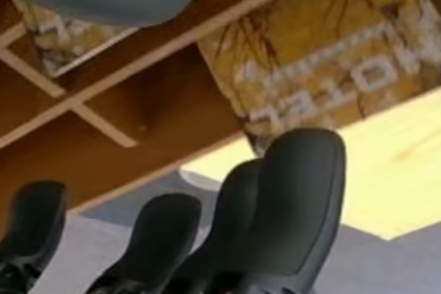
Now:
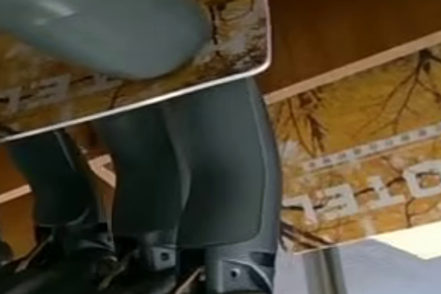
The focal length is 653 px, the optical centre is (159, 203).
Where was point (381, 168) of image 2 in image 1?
[331, 71]
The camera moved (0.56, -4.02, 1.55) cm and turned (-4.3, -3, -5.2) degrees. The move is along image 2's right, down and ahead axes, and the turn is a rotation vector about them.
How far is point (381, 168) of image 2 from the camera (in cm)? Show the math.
In image 1: (331, 71)
Lens distortion: small
Corrected for the turn = (331, 71) rotated by (4.3, 3, 5.2) degrees = (385, 35)
Parallax in y = 35 - 168 = -133 px
Pixels from centre = 35 - 203 = -168 px
Depth = (focal length × move down - pixels from centre × move ahead) / parallax = (653 × (-4.02) - (-168) × 1.55) / (-133) = (-2625.06 - (-260.4)) / (-133) = -2364.66 / (-133) = 17.8 cm
